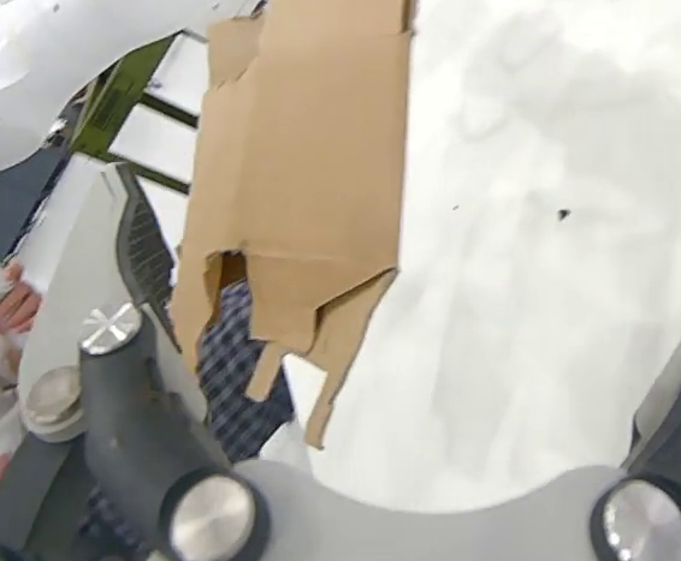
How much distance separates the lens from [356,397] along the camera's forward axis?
0.47m

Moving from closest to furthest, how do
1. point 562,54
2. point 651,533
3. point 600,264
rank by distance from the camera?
point 651,533, point 600,264, point 562,54

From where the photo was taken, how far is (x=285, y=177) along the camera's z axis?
223mm

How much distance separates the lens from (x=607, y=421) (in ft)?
0.91

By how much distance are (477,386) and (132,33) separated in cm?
33.7

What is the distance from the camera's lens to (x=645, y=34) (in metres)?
0.29

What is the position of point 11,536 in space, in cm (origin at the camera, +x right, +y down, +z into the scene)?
(-4.1, 3.2, 8.8)

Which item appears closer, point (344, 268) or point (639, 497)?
point (639, 497)

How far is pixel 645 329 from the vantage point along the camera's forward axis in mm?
267

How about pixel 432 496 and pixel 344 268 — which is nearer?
pixel 344 268

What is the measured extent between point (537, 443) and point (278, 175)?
196mm

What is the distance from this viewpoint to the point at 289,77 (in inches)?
8.87

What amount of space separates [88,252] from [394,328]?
346mm

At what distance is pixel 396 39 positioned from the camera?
18.5cm

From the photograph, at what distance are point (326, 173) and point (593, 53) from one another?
22.7 centimetres

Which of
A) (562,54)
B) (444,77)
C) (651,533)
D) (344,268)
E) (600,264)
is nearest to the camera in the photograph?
(651,533)

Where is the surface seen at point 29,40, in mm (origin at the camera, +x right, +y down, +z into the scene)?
(-227, -172, 426)

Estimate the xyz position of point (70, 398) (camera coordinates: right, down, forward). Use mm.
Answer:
(-37, 15, 94)

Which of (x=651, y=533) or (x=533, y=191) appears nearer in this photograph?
(x=651, y=533)

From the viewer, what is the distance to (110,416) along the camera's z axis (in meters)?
0.08

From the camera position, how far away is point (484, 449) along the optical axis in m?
0.34

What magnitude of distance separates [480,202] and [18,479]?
335 millimetres

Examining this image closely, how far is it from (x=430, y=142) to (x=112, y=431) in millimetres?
408
